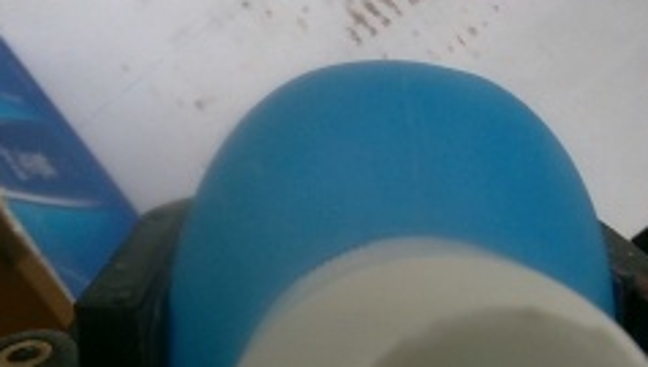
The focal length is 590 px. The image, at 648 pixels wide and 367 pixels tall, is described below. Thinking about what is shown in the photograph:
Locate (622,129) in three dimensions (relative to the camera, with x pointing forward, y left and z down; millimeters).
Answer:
(421, -209, -38)

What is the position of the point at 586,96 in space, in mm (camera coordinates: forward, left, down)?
(420, -183, -61)

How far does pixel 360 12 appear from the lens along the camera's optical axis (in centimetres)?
41.5

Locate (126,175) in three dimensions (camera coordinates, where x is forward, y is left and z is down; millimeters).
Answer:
(415, 140, -6)

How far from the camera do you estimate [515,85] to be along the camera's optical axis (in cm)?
41.9

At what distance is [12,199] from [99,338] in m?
0.22

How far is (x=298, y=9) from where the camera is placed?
41.4 cm

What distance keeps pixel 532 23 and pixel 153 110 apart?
10.66 inches

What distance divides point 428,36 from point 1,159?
0.921 ft

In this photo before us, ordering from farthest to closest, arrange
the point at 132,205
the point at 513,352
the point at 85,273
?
the point at 132,205
the point at 85,273
the point at 513,352

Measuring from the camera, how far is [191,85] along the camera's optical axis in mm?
414

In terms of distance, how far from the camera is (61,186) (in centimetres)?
32.0

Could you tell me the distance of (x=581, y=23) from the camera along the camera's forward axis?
1.373 feet

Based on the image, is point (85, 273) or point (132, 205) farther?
point (132, 205)

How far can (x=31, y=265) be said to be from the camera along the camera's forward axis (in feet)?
1.36

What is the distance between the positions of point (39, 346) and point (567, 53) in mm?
419

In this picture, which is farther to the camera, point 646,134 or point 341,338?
point 646,134

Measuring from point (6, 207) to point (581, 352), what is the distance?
0.26 m

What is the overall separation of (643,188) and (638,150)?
0.03 m

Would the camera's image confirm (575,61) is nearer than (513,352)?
No

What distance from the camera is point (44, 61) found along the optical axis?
0.41m

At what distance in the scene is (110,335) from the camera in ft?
0.23

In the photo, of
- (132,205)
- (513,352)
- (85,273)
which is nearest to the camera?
(513,352)
